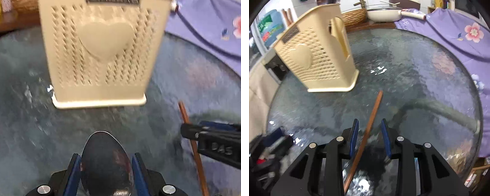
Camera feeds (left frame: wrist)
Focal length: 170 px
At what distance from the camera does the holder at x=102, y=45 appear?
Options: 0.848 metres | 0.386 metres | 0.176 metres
0.176 metres

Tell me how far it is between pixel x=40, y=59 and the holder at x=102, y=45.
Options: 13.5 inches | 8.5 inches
8.5 inches

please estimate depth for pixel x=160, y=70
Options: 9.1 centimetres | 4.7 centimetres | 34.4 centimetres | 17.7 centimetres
34.4 centimetres

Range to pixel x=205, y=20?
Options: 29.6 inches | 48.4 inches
29.6 inches

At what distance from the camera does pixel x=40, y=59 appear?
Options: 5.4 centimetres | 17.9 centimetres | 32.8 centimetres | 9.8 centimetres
32.8 centimetres

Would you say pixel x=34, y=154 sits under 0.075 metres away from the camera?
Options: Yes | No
No

